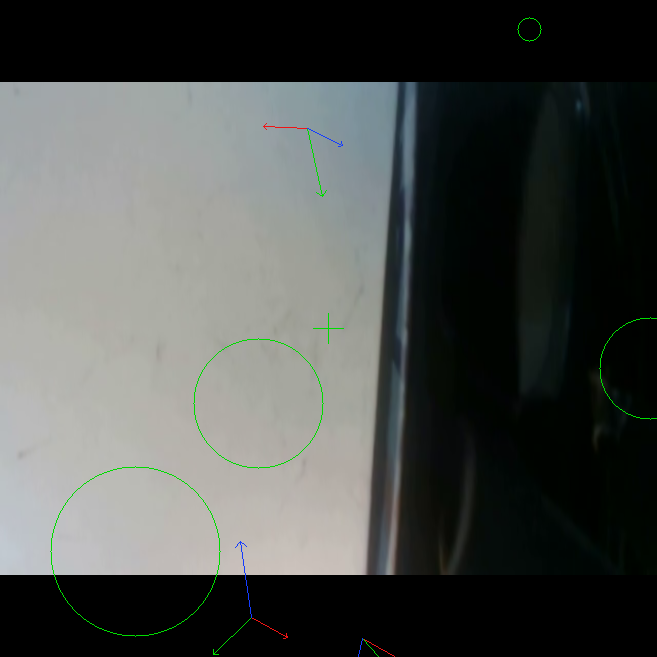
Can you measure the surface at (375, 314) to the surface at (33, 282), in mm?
About 86 millimetres.
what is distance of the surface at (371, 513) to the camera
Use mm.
Roughly 161 millimetres from the viewpoint.
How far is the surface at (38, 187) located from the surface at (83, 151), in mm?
Close to 14 millimetres.
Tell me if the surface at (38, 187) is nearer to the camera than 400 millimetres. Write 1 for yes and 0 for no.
1
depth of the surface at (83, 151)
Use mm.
Roughly 153 millimetres from the viewpoint.
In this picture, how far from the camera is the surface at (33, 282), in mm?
Close to 157 millimetres.
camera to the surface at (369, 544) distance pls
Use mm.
163 millimetres.
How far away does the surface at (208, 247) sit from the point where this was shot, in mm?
I'd say 154 millimetres.
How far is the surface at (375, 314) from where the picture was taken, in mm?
Depth: 154 millimetres.
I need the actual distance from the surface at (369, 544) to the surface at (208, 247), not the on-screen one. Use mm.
The distance is about 86 millimetres.
